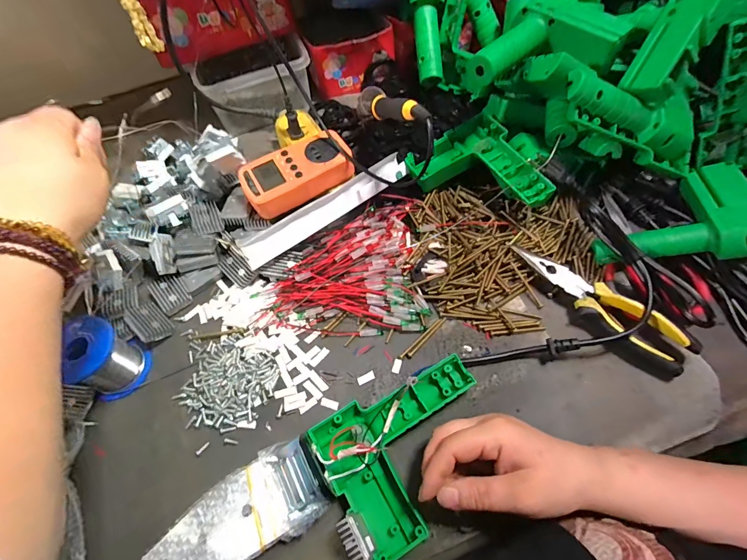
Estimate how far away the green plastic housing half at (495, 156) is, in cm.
43.2
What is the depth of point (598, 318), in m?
0.356
